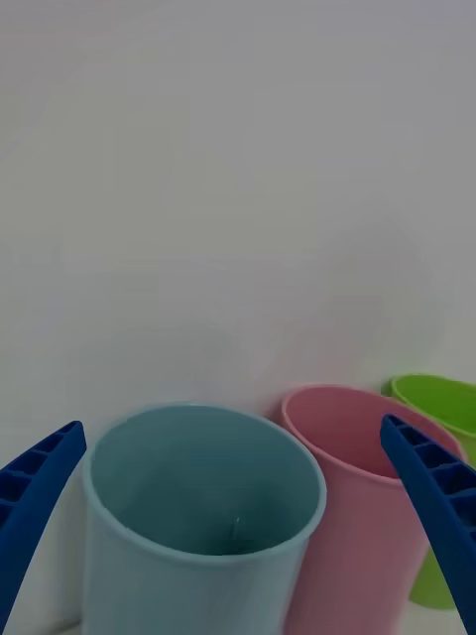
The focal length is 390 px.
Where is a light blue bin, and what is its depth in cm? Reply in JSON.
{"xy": [180, 519], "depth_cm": 36.7}
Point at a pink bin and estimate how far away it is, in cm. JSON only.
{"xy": [367, 550], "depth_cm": 30.9}
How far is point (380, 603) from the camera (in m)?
0.330
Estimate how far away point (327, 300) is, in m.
0.407
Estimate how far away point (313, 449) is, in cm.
31.1
